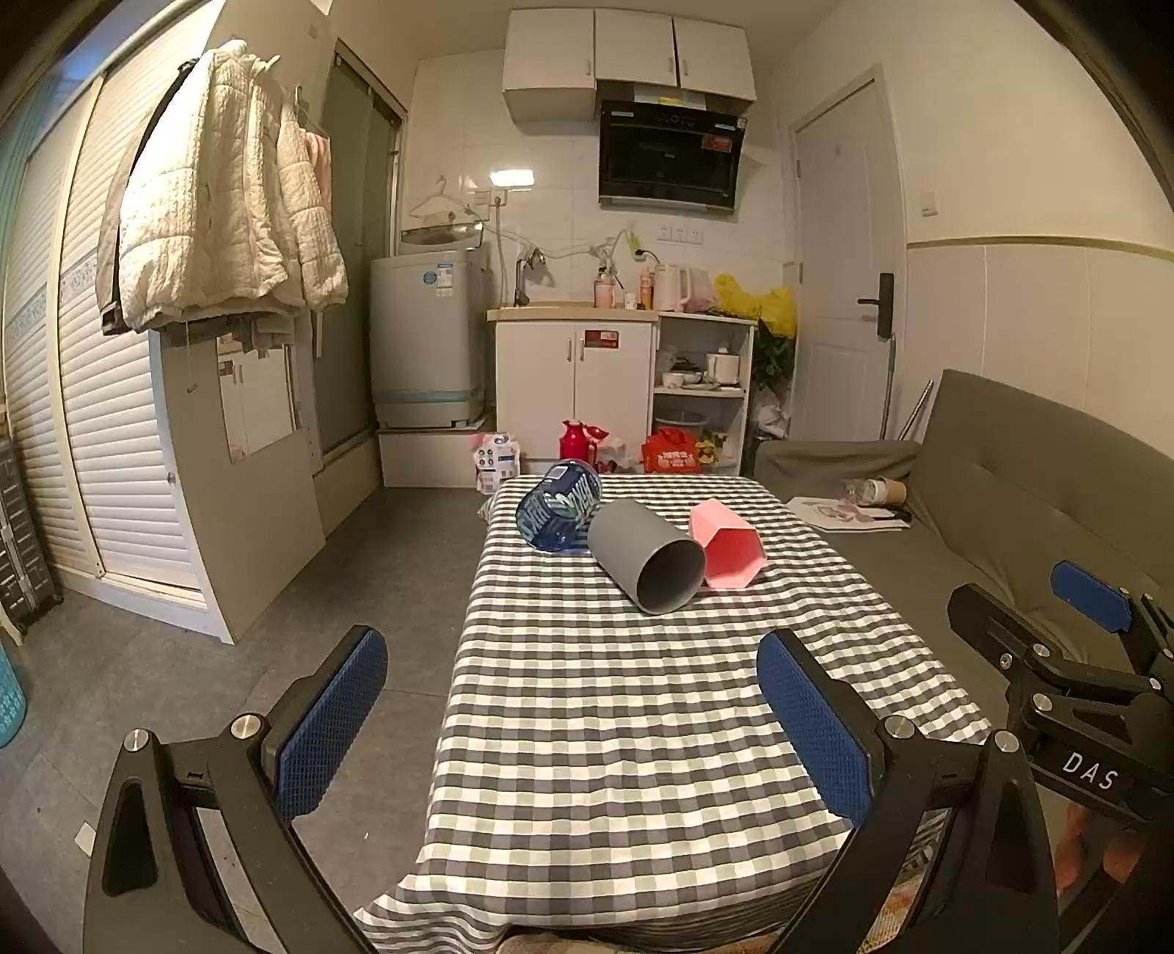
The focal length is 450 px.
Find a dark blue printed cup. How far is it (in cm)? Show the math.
Location: (558, 507)
Edge pixels: (528, 543), (594, 470)
Size in the image = sqrt((594 - 528)^2 + (543 - 470)^2) = 98 px
True size: about 10.7 cm
Distance = focal length * true size / size in the image = 450 * 10.7 / 98 = 49.1 cm
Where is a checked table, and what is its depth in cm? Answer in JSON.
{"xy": [623, 734], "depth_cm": 24.9}
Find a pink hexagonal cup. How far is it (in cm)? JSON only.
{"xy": [727, 547], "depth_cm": 40.2}
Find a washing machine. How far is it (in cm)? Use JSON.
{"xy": [425, 345], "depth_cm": 178.7}
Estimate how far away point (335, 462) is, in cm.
159.8
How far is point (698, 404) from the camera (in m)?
2.13
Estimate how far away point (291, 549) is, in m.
1.25
